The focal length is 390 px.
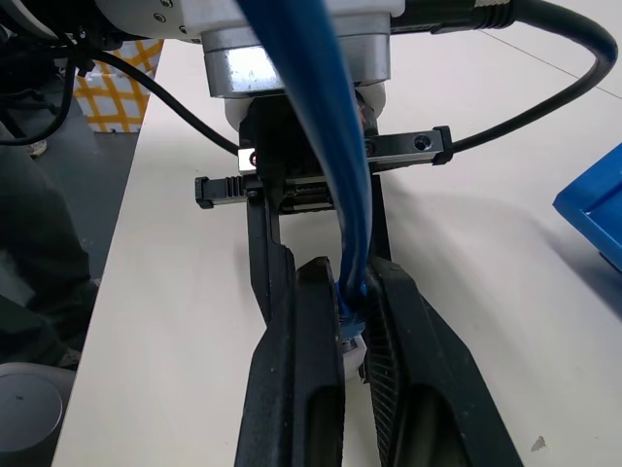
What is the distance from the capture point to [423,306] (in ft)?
0.233

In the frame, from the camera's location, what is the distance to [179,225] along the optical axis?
0.224m

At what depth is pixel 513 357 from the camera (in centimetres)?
15.2

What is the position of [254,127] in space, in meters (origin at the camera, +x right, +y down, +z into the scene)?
(-0.018, -0.037, 0.132)

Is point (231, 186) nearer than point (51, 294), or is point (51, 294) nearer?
point (231, 186)

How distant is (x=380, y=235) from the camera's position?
145 millimetres

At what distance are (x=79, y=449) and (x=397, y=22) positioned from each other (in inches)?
7.02

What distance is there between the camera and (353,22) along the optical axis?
3.52 inches

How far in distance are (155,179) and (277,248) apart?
161 millimetres

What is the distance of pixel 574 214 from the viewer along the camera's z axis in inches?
6.46

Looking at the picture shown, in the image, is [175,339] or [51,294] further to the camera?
[51,294]

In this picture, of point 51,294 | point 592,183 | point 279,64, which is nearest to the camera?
point 279,64

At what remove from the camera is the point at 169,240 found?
216 millimetres

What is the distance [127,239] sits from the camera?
0.219 m

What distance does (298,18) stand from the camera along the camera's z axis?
45 mm

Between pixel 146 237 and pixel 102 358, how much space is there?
2.91 inches

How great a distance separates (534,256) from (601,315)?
0.037 metres

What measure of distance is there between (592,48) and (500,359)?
11.2 cm

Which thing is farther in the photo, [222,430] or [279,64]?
[222,430]

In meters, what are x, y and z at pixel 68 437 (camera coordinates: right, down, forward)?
(-0.090, 0.076, 0.144)

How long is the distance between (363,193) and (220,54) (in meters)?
0.056

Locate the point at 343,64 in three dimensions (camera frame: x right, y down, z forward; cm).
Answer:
(0.5, -2.3, 5.1)

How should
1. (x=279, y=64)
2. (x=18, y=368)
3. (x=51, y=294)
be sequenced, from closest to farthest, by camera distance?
(x=279, y=64)
(x=18, y=368)
(x=51, y=294)
